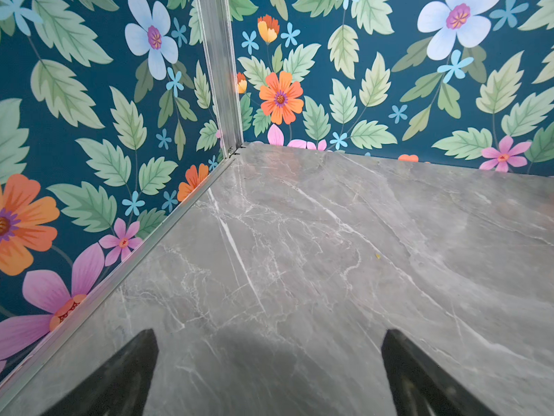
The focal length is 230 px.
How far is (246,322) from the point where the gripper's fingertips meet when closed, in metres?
0.11

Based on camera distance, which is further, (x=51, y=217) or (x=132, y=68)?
(x=132, y=68)

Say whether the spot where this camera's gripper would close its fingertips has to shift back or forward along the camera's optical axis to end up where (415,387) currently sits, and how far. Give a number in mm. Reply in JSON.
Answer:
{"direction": "back", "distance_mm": 18}

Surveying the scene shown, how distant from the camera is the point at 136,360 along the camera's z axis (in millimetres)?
101

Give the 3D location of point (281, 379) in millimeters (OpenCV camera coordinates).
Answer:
(3, 113, 162)

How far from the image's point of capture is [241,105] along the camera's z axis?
47.7cm

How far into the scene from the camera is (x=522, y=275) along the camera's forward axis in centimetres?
22.1

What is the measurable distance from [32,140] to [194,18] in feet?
0.96

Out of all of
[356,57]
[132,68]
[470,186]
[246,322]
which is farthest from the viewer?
[356,57]

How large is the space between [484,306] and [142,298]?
0.30 m

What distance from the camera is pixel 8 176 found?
0.20 m

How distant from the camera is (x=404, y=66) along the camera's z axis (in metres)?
0.36

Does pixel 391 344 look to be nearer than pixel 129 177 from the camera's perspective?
Yes

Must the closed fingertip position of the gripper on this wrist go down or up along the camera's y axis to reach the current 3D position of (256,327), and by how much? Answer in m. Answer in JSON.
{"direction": "down", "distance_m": 0.041}

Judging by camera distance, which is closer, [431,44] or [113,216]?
[113,216]

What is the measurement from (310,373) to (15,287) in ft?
0.91

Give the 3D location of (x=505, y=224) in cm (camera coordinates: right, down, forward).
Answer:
(26.3, 1.8, 27.2)

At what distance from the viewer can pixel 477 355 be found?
0.564 ft

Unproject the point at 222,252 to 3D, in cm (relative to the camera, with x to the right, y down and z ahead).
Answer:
(-6.1, 4.7, 25.4)

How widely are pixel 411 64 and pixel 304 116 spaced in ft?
0.59

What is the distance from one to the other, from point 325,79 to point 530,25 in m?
0.26

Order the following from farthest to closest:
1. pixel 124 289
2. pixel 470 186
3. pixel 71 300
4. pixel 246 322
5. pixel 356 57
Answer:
pixel 356 57 > pixel 470 186 > pixel 71 300 > pixel 124 289 > pixel 246 322

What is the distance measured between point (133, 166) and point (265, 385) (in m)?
0.30

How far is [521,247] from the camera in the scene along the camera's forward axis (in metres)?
0.25

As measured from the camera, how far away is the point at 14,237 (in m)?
0.21

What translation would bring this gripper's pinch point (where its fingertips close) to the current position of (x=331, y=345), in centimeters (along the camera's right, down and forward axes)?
(4.5, 4.7, 8.5)

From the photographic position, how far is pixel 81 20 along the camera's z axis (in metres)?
0.23
